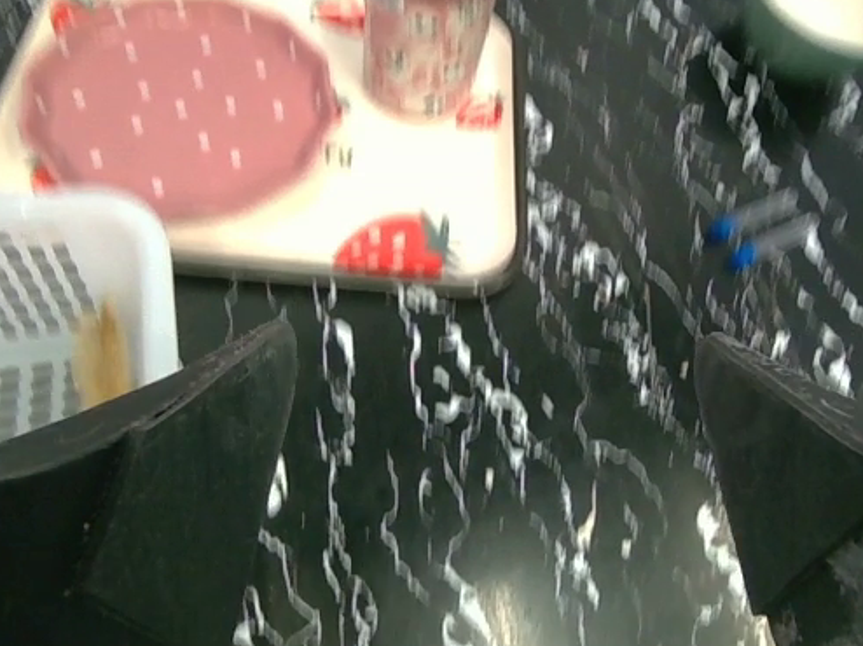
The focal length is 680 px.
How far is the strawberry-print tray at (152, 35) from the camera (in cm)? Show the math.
Real size ≈ 35.3 cm
Edge pixels: (4, 80), (521, 173)
Size in the image = √((521 − 4)² + (173 − 80)²) = 525 px
Depth = focal length × real size ÷ size in the image = 680 × 35.3 ÷ 525 = 45.7 cm
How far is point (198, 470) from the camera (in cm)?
9.9
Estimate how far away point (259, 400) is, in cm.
12.4
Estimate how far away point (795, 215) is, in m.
0.552
